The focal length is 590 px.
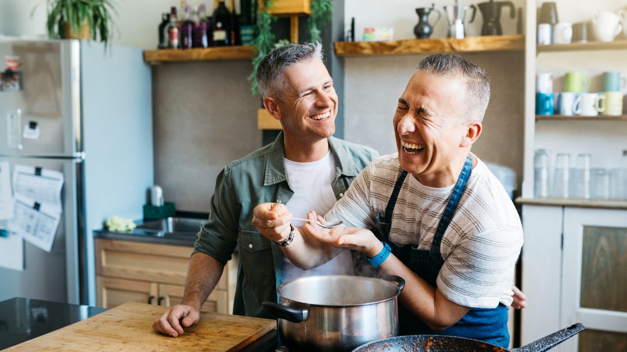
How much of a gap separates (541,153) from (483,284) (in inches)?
80.6

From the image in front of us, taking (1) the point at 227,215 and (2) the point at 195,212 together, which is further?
(2) the point at 195,212

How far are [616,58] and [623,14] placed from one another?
0.26 meters

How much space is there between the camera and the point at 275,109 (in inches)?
78.7

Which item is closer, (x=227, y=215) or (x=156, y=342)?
(x=156, y=342)

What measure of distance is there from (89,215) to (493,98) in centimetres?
247

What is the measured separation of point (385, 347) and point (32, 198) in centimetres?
304

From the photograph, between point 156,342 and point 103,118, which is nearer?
point 156,342

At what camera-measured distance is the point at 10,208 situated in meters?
3.71

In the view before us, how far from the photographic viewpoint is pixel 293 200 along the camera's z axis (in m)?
1.96

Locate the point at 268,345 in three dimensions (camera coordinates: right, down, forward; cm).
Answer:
(-12, 43, 151)

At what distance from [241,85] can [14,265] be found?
71.7 inches

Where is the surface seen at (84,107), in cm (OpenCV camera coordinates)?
(-133, -40, 349)

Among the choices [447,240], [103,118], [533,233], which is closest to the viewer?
[447,240]

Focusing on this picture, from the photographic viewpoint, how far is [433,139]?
1.39m

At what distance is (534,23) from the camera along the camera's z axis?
3036 mm

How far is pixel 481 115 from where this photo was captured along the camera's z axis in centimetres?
148

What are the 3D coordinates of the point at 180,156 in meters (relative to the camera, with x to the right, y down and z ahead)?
(-0.93, -0.14, 4.16)

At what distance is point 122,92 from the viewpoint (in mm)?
3815

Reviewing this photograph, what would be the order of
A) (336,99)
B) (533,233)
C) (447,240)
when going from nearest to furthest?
(447,240)
(336,99)
(533,233)

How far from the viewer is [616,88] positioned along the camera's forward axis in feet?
10.1

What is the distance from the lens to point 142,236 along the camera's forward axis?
3443mm

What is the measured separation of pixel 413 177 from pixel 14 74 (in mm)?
2958
